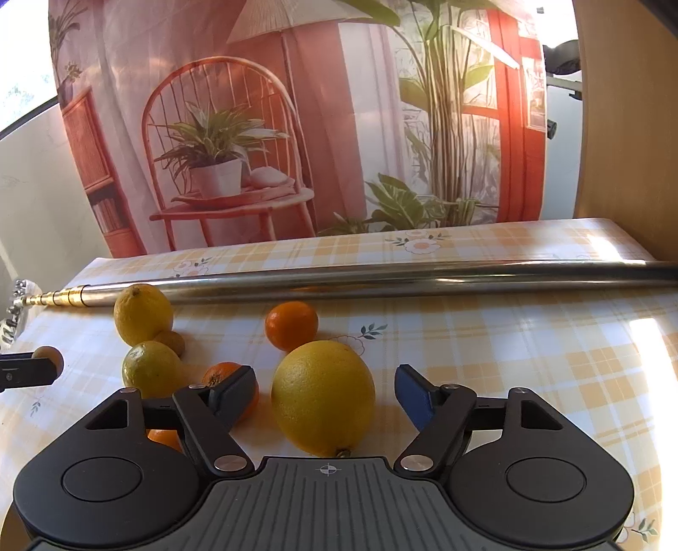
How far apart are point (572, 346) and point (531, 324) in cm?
4.0

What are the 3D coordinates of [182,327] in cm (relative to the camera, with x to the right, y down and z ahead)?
(-13.4, 3.0, 27.8)

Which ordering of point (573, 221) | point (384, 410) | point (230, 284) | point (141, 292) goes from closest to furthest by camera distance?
point (384, 410) < point (141, 292) < point (230, 284) < point (573, 221)

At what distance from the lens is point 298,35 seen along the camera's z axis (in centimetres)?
44.5

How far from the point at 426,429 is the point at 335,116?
61.1 centimetres

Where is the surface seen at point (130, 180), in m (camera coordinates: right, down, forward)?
(-0.529, -0.315, 0.705)

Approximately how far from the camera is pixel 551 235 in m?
0.307

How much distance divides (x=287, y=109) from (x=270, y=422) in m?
0.582

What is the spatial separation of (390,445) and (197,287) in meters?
0.228

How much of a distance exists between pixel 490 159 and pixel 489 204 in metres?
0.095

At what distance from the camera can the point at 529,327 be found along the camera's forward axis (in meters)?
0.203

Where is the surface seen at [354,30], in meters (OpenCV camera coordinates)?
(0.055, -0.482, 0.424)

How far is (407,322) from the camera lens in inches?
9.29

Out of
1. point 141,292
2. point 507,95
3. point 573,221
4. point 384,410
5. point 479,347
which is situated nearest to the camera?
point 384,410

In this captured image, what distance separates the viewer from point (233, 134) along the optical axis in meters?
0.599

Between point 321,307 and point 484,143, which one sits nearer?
point 321,307

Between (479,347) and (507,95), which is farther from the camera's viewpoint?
(507,95)

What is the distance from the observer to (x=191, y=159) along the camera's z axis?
652 mm

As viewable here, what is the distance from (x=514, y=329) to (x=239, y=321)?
0.227 meters

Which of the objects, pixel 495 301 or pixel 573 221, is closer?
pixel 495 301

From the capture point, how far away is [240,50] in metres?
0.475

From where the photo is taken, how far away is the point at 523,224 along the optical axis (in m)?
0.343

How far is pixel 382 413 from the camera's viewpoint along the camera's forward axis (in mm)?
179
